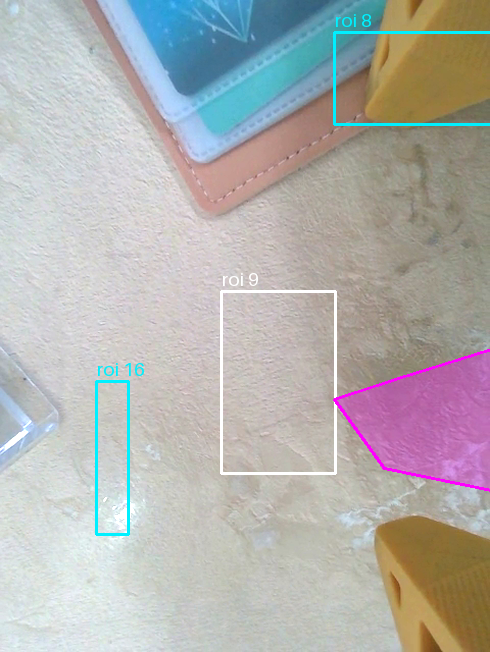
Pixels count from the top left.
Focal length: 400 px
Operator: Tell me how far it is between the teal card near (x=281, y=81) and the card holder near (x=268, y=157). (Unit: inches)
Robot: 0.7
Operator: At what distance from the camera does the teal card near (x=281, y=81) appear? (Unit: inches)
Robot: 3.5
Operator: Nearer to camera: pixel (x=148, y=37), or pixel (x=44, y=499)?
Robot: pixel (x=148, y=37)
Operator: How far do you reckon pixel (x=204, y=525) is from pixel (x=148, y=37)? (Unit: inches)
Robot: 5.2
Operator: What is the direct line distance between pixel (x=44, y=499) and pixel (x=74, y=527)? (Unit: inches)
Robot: 0.5
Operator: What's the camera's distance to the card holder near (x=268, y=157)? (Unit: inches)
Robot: 3.9
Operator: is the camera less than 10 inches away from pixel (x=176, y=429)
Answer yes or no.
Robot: Yes
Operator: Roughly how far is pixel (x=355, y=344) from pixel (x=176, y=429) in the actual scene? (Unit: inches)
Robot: 2.2
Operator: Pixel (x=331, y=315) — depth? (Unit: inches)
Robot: 4.2
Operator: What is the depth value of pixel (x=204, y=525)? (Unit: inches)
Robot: 4.9
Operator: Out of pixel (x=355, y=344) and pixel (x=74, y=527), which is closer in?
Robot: pixel (x=355, y=344)
